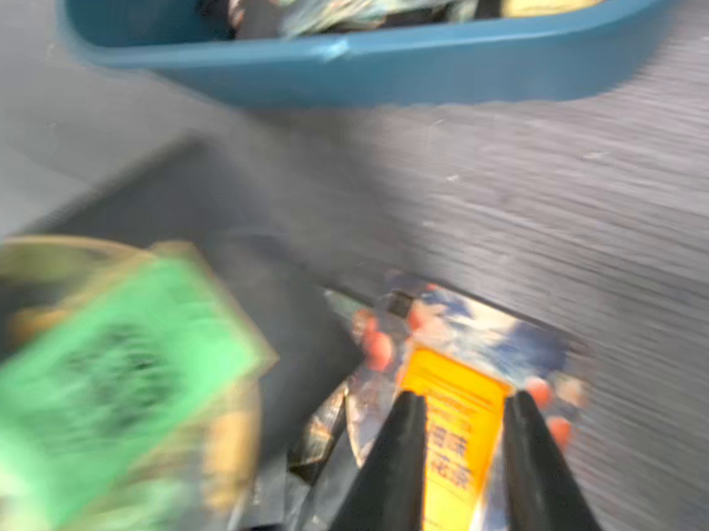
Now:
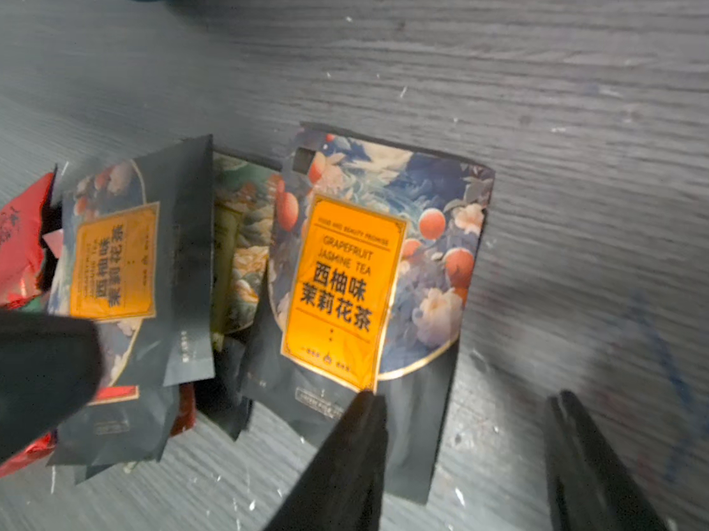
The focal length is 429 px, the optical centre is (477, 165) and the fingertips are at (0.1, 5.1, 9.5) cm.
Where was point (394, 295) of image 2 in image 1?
[494, 457]
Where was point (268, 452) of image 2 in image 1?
out of view
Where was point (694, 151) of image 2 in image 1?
out of view
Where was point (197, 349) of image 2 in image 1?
[270, 490]
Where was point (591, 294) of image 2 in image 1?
[680, 479]
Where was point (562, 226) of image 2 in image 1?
[655, 412]
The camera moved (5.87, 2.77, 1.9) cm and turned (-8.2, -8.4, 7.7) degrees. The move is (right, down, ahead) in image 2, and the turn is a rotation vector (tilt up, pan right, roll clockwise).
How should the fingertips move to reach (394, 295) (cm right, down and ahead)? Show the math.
In image 1: (494, 457)
Lens distortion: small
Without the rotation = (494, 457) rotated by (8.2, 8.4, -7.7) degrees = (587, 371)
Parallax in x = 587 - 394 = 193 px
Pixels from centre = 587 - 477 = 110 px
Depth = (focal length * move right - pixels from centre * move ahead) / parallax = (429 * 5.87 - 110 * 1.9) / 193 = (2518.23 - 209) / 193 = 2309.23 / 193 = 12.0 cm
Right of the camera ~ -2.3 cm
Down from the camera ~ 3.4 cm
Offset = (right, down, depth) - fingertips = (-2.3, 3.4, 12.0) - (0.1, 5.1, 9.5) = (-2.4, -1.7, 2.5) cm
Between the fingers? no
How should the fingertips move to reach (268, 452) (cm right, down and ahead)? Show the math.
In image 1: out of view, so can't triangulate
Depth by eye ~ 14.7 cm
Right of the camera ~ -7.1 cm
Down from the camera ~ 9.2 cm
Offset = (right, down, depth) - fingertips = (-7.1, 9.2, 14.7) - (0.1, 5.1, 9.5) = (-7.2, 4.1, 5.2) cm
Between the fingers? no
